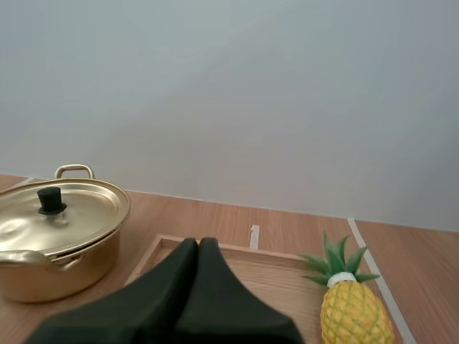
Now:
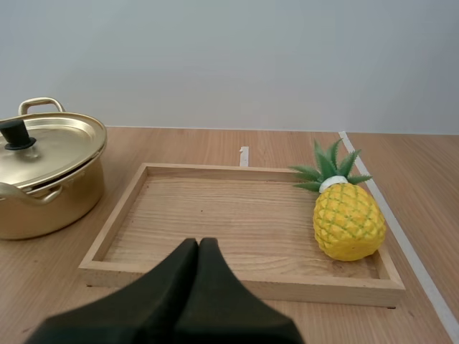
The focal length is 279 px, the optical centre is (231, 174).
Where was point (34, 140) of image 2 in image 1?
[65, 206]
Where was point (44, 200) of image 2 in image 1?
[65, 268]
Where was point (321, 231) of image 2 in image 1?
[328, 331]
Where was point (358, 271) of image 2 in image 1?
out of view
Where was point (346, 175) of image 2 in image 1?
[354, 272]
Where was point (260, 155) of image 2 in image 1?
[270, 236]
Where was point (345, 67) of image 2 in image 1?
[354, 161]
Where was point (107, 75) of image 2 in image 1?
[137, 147]
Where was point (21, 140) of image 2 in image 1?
[53, 205]
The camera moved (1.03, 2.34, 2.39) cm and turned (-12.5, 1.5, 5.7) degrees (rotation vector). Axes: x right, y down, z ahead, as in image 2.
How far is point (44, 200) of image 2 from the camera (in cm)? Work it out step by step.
Match in image 1: (65, 268)
Lens distortion: small
With the camera's turn undone = (65, 268) rotated by (12.5, -1.5, -5.7) degrees = (71, 220)
Shift in x = 71 - 44 = 27 px
Pixels from centre = 71 - 231 = -160 px
Depth = (focal length · move right - pixels from centre · move ahead) / shift = (279 · 1.03 - (-160) · 2.39) / 27 = (287.37 - (-382.4)) / 27 = 669.77 / 27 = 24.8 cm
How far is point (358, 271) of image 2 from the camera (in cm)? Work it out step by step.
Match in image 1: out of view, so can't triangulate
Depth ≈ 24.2 cm
